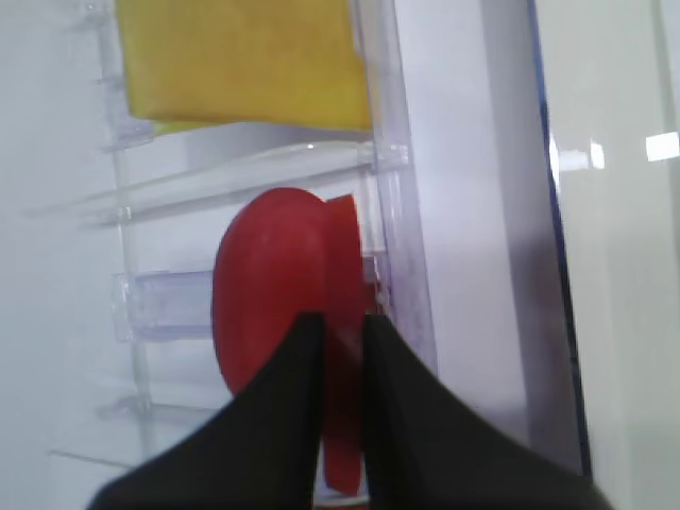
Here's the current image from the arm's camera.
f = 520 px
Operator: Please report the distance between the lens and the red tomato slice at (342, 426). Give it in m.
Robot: Maybe 0.102 m.
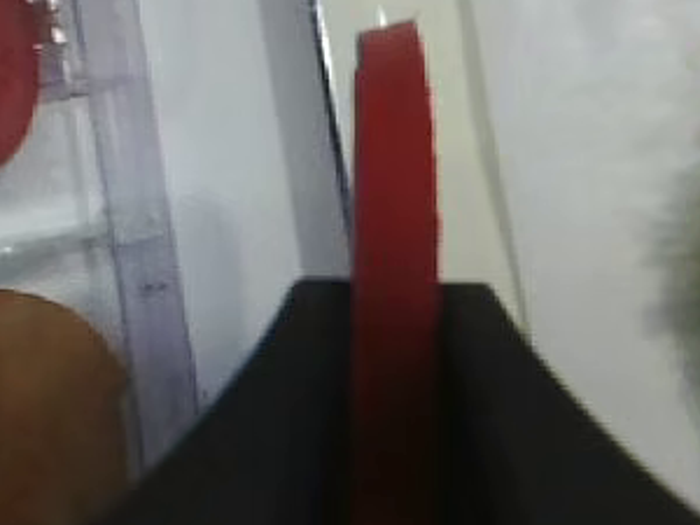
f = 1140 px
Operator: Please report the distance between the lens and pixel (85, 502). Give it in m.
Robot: Maybe 0.258 m.
